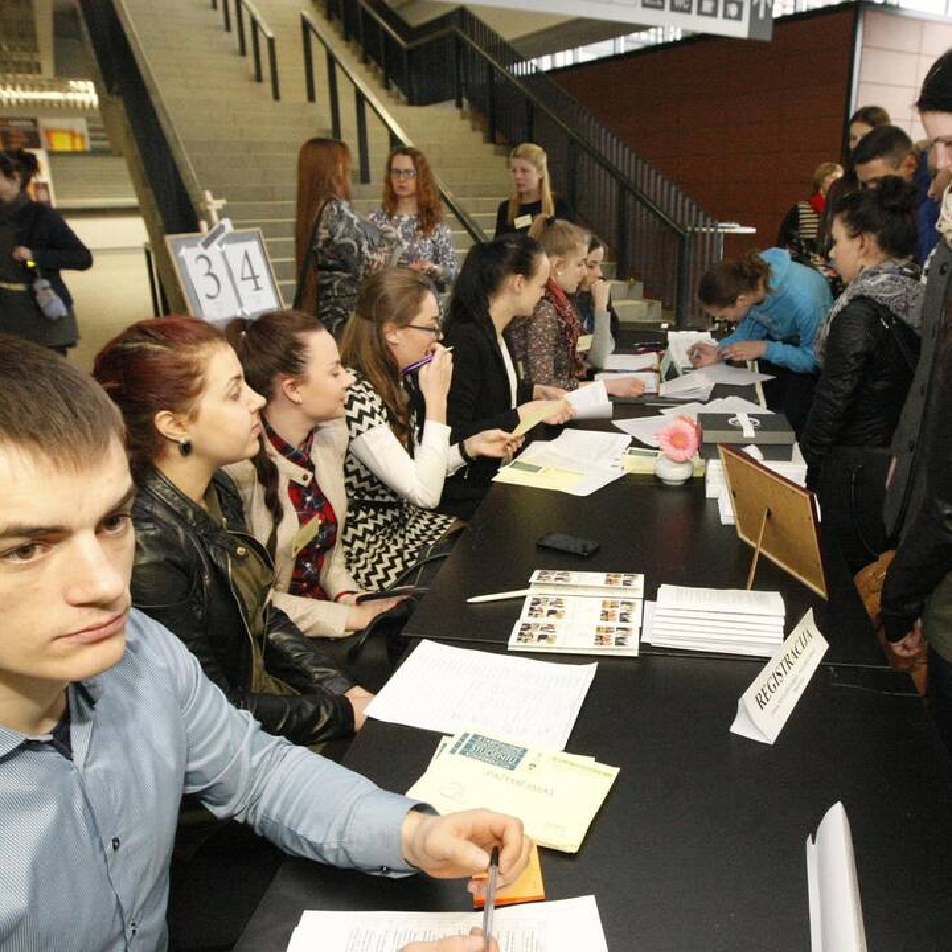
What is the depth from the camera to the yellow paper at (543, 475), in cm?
217.6
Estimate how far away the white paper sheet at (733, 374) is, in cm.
337.1
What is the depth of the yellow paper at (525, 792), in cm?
100.9
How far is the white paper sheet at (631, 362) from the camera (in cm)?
386.9
